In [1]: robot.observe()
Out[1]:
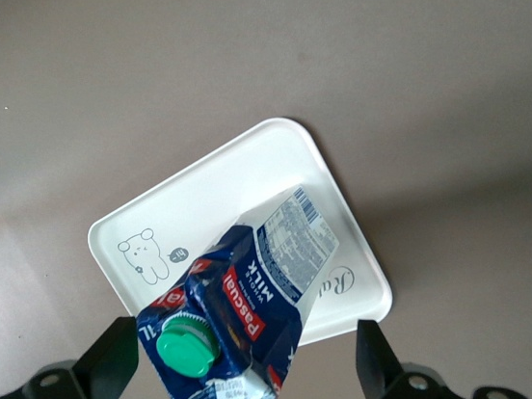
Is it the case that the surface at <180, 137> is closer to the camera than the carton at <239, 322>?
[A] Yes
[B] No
B
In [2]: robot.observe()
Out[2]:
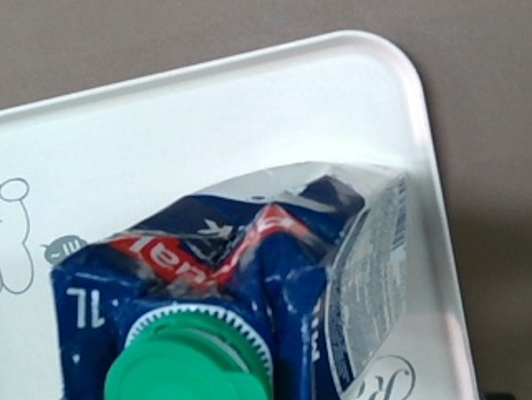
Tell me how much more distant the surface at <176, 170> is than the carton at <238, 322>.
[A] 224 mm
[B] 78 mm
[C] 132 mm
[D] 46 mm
A
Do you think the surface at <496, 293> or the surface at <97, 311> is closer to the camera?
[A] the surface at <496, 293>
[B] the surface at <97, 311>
B
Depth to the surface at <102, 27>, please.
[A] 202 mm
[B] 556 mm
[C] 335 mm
C
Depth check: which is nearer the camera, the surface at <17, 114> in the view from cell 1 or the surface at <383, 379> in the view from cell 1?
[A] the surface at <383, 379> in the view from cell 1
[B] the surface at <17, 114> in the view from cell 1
A
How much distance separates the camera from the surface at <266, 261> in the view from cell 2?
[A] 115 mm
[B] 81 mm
A
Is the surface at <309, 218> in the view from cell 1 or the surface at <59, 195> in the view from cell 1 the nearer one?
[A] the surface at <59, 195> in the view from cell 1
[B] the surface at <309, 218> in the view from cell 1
B
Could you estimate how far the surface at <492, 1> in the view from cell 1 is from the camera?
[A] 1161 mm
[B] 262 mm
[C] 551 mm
B
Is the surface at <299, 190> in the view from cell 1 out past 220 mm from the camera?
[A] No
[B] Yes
B
